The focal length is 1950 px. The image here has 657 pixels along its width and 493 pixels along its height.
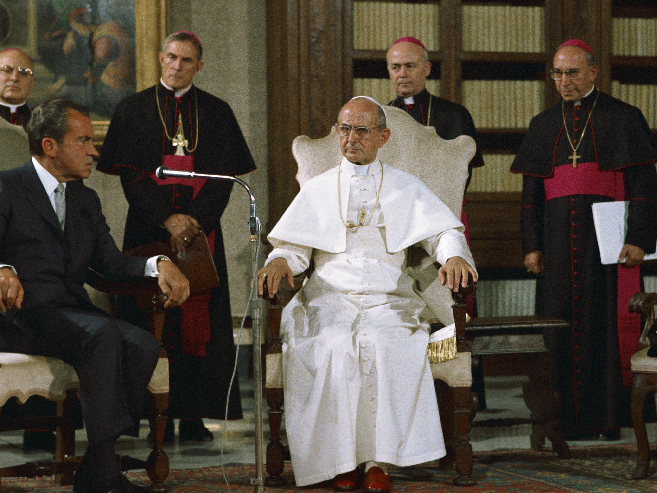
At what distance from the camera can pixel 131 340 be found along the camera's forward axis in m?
6.67

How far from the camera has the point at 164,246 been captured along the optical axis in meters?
8.25

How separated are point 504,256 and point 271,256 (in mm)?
4816

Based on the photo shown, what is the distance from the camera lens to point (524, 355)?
8116mm

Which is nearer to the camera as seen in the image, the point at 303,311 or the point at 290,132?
the point at 303,311

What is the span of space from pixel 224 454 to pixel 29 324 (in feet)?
6.02

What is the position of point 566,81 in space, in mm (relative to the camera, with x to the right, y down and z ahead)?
(1105, -767, 9049)

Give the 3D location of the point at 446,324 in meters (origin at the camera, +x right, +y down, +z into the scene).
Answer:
(0.46, 0.31, 7.71)

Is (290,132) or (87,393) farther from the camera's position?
(290,132)

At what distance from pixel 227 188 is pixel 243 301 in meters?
3.51

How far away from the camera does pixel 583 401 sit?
887 centimetres

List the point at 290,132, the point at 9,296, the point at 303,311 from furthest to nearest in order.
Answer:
1. the point at 290,132
2. the point at 303,311
3. the point at 9,296

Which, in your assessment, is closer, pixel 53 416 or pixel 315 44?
pixel 53 416

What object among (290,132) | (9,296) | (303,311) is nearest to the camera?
(9,296)

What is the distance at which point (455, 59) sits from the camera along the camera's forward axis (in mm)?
11879

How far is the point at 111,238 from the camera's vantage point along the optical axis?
7263 millimetres

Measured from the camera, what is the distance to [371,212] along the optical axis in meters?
7.79

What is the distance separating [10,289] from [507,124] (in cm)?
646

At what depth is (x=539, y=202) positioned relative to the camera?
930 centimetres

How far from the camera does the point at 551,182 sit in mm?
9211

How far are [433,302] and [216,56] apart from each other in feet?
15.9

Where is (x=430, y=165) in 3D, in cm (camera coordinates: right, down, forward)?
(43, -34, 830)

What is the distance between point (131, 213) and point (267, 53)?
3643mm
